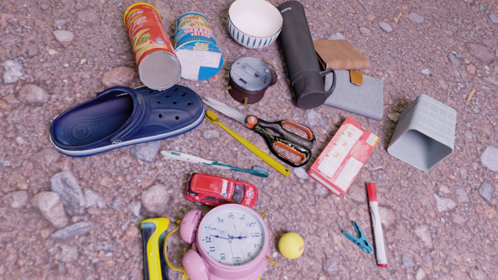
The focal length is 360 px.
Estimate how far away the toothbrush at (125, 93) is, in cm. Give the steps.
Edge pixels: (52, 118), (145, 85)
Real size across the line of sight ≈ 17.4 cm
Size in the image = sqrt((145 - 52)^2 + (118 - 85)^2) = 99 px
Distance = focal length * real size / size in the image = 360 * 17.4 / 99 = 63.3 cm
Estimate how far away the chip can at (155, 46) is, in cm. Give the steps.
Edge pixels: (137, 2), (166, 89)
Real size across the line of sight ≈ 16.3 cm
Size in the image = sqrt((166 - 137)^2 + (89 - 2)^2) = 92 px
Distance = focal length * real size / size in the image = 360 * 16.3 / 92 = 63.8 cm
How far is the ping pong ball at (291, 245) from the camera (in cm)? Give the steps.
Edge pixels: (291, 232), (291, 259)
Real size across the line of sight ≈ 4.2 cm
Size in the image = 259 - 232 = 27 px
Distance = focal length * real size / size in the image = 360 * 4.2 / 27 = 56.0 cm
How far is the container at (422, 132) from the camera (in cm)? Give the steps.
Edge pixels: (441, 102), (410, 164)
Real size across the line of sight ≈ 13.5 cm
Size in the image = sqrt((441 - 410)^2 + (164 - 102)^2) = 69 px
Distance = focal length * real size / size in the image = 360 * 13.5 / 69 = 70.4 cm
